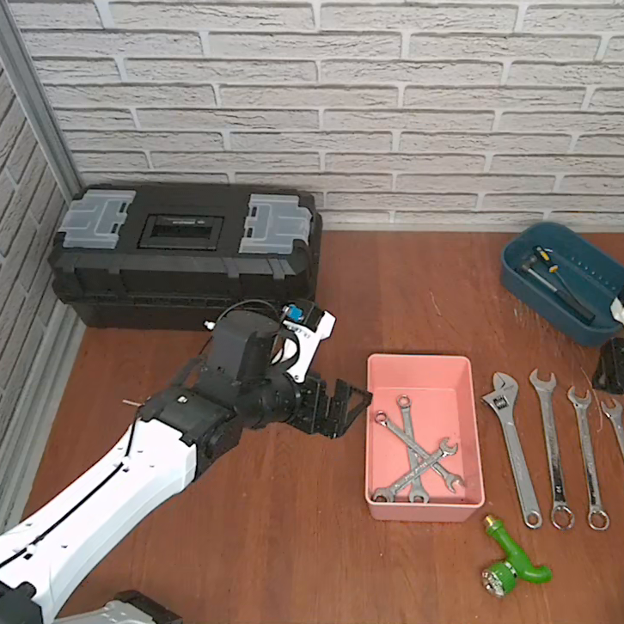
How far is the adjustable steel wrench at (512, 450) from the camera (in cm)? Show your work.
Actual span ≈ 23.7 cm
Opposite edges: (496, 373), (527, 528)
Apparent span = √((527 − 496)² + (528 − 373)²) = 158 px
Focal length ≈ 620 px
Depth = focal length × actual span / apparent span = 620 × 23.7 / 158 = 93.0 cm
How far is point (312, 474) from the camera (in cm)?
91.7
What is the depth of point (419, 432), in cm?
95.4
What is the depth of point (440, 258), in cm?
118.7
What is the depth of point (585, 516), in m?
0.87
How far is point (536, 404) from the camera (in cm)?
98.7
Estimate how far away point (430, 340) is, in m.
1.07
